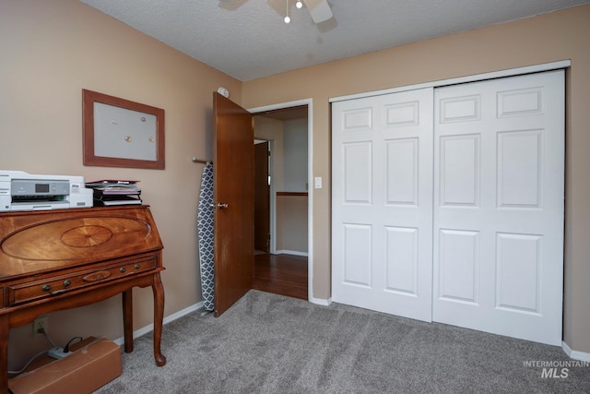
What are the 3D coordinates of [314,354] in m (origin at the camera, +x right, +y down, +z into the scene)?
(0.14, 1.09, 1.96)

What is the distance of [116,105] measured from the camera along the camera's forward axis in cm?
205

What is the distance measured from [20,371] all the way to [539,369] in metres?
3.08

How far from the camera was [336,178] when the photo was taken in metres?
2.79

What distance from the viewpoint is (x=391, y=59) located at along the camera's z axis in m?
2.49

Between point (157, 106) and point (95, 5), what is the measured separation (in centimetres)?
72

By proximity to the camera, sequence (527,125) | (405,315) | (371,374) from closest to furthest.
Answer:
(371,374), (527,125), (405,315)

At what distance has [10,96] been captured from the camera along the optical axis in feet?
5.16

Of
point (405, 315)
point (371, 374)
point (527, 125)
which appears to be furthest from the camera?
point (405, 315)

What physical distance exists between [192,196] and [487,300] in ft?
8.69

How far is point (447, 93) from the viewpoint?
2.34 m

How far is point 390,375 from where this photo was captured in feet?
5.74

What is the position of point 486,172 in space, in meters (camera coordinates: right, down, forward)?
(1.49, -0.19, 2.22)

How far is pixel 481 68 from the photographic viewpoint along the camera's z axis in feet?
7.16

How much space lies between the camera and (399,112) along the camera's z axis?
98.0 inches

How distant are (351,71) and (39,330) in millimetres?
2987

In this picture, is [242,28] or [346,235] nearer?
[242,28]

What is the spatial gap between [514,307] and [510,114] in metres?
1.46

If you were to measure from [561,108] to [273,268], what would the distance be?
3447 millimetres

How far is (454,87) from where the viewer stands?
7.60ft

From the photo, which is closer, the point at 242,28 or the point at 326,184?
the point at 242,28

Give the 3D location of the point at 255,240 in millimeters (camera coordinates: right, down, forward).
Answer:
(-729, 806, 5289)
